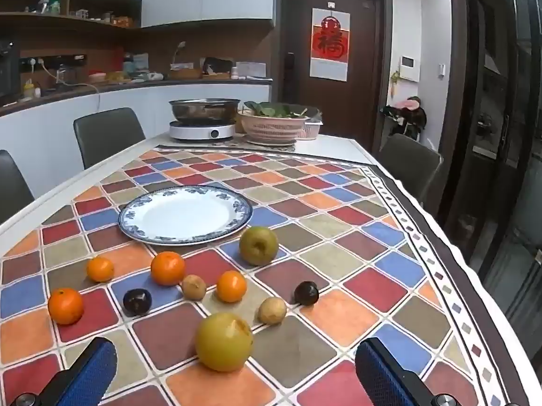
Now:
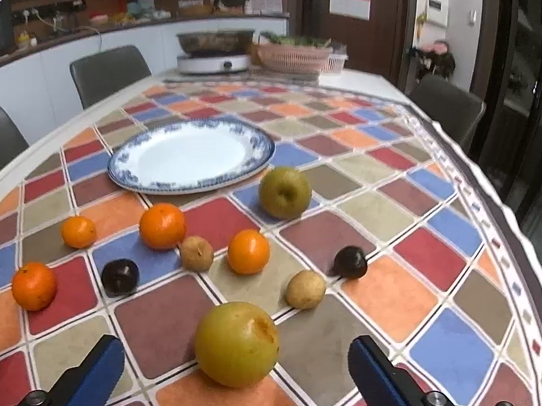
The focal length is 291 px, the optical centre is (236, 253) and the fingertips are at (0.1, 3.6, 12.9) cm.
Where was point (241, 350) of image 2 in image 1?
[227, 340]
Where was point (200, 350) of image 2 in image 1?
[198, 345]
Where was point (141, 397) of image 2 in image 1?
[154, 382]
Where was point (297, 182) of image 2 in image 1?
[268, 237]
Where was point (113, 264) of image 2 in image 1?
[132, 292]
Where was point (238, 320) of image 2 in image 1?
[224, 321]
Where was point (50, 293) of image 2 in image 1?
[80, 312]
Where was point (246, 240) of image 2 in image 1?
[230, 277]
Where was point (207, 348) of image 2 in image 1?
[203, 343]
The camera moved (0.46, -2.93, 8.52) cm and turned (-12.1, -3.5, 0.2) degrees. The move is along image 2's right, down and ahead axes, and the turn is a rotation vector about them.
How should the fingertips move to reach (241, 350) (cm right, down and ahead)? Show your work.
Match in image 1: (227, 340)
Lens distortion: small
With the camera's turn undone = (227, 340) rotated by (12.1, 3.5, -0.2) degrees = (245, 276)
Parallax in y = 276 − 350 = -74 px
Pixels from centre = 276 − 253 = 23 px
Depth = (focal length × move down − pixels from centre × move ahead) / parallax = (291 × (-2.93) − 23 × 8.52) / (-74) = (-852.63 − 195.96) / (-74) = -1048.59 / (-74) = 14.2 cm
Right of the camera ≈ 0.3 cm
Down from the camera ≈ 4.9 cm
From the fingertips = (right, down, depth) − fingertips = (0.3, 4.9, 14.2) − (0.1, 3.6, 12.9) = (0.2, 1.3, 1.3) cm
Would closing now pinch that exact spot? maybe
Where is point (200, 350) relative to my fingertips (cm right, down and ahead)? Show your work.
Match in image 1: (198, 345)
Lens distortion: small
With the camera's turn undone = (198, 345) rotated by (12.1, 3.5, -0.2) degrees = (217, 280)
Parallax in y = 280 − 350 = -70 px
Pixels from centre = 280 − 253 = 27 px
Depth = (focal length × move down − pixels from centre × move ahead) / parallax = (291 × (-2.93) − 27 × 8.52) / (-70) = (-852.63 − 230.04) / (-70) = -1082.67 / (-70) = 15.5 cm
Right of the camera ≈ -2.0 cm
Down from the camera ≈ 5.4 cm
From the fingertips = (right, down, depth) − fingertips = (-2.0, 5.4, 15.5) − (0.1, 3.6, 12.9) = (-2.1, 1.8, 2.6) cm
Would closing now pinch that exact spot? no
